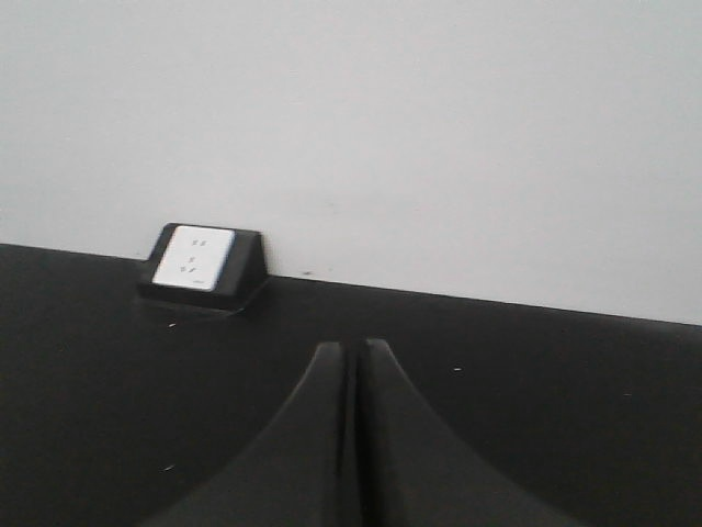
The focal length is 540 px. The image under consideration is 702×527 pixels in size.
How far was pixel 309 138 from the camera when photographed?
0.62 m

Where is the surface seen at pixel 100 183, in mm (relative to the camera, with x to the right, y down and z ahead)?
(-348, -75, 768)

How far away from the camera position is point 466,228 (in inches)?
24.00

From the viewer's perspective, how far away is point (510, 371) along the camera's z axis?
53.3 cm

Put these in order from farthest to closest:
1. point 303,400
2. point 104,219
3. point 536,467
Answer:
1. point 104,219
2. point 536,467
3. point 303,400

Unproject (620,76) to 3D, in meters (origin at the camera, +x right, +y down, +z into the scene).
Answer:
(0.236, -0.142, 0.488)

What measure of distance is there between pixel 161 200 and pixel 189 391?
11.65 inches

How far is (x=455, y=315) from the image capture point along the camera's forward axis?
620mm

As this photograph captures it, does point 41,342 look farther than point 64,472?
Yes

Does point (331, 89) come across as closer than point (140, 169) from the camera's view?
Yes

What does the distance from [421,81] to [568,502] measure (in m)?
0.39

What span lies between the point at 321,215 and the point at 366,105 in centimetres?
15.0

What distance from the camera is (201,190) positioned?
0.71 m

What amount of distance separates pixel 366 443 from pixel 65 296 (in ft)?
2.45

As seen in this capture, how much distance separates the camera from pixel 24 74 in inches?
28.46

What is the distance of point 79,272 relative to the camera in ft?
2.58

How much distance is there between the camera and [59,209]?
81.9 cm

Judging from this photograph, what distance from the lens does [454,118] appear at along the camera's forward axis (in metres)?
0.56

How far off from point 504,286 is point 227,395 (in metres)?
0.32

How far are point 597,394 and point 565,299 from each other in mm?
133

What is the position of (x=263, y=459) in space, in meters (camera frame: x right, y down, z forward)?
(-0.012, 0.031, 0.077)

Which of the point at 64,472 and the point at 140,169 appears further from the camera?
the point at 140,169

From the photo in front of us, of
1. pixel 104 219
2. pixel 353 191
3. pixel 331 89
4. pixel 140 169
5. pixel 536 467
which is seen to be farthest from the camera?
pixel 104 219
